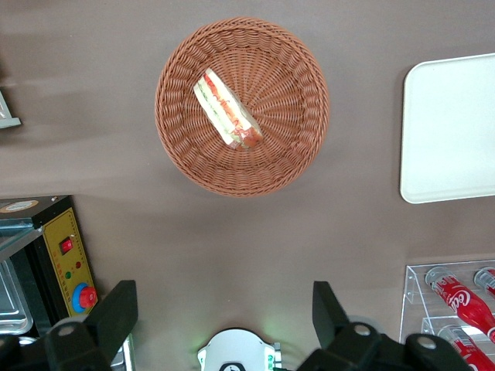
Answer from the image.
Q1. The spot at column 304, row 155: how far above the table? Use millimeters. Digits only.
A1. 49

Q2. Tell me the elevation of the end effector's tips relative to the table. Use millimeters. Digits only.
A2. 436

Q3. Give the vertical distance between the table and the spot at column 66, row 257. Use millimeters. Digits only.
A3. 69

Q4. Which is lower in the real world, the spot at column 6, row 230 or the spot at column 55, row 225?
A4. spot at column 55, row 225

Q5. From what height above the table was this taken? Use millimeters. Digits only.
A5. 574

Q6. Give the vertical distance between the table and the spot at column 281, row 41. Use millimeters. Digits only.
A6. 55

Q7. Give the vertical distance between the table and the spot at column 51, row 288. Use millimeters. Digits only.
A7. 126

